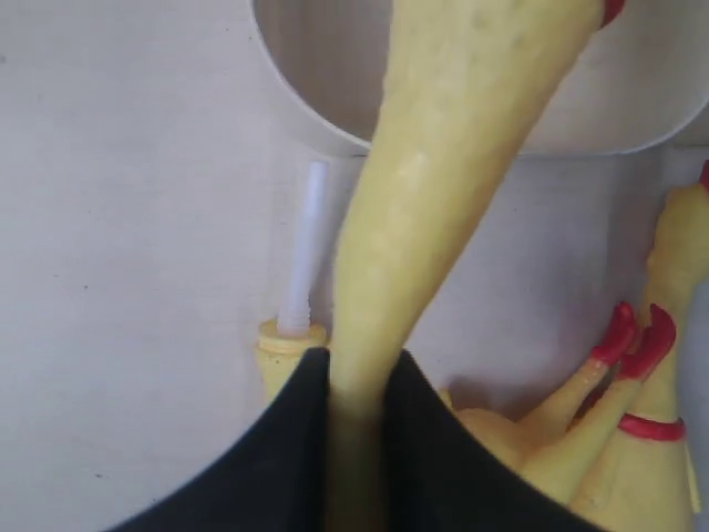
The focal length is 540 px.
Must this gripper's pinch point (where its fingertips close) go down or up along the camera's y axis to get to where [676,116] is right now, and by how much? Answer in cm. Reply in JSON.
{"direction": "up", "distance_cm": 7.7}

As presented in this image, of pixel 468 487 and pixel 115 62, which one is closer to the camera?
pixel 468 487

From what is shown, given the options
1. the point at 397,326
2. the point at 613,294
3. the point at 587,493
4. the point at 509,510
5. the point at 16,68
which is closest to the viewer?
the point at 509,510

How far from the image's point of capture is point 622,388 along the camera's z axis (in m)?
0.28

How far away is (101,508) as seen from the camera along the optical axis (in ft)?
1.01

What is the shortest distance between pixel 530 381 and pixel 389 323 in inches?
11.42

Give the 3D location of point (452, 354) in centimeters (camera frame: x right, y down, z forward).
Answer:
(6.2, 7.0, 34.0)

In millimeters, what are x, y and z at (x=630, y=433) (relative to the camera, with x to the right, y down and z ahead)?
(158, 110, 314)

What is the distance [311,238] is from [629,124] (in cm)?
17.5

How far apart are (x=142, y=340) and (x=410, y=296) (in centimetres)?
25.2

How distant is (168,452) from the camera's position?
12.29 inches

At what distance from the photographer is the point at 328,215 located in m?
0.32

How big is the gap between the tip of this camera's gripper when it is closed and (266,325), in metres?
0.19

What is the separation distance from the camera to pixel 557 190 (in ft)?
1.14

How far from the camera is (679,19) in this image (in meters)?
0.21

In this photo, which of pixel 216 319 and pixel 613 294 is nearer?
pixel 216 319

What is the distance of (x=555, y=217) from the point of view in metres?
0.35

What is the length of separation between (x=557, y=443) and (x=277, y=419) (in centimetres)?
24.5

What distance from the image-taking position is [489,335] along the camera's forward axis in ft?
1.13

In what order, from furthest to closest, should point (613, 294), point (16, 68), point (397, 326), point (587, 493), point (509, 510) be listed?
point (613, 294), point (587, 493), point (16, 68), point (397, 326), point (509, 510)

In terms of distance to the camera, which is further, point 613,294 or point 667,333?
point 613,294

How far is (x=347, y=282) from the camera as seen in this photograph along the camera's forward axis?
0.10 metres

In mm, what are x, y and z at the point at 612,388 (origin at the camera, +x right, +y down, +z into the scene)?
(136, 77, 288)

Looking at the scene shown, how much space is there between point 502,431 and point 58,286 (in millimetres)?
250

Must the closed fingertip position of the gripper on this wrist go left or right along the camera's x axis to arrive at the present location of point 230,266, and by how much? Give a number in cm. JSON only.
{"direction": "left", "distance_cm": 7.1}

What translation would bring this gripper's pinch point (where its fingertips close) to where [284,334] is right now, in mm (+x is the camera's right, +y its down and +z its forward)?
(-39, 18, 174)
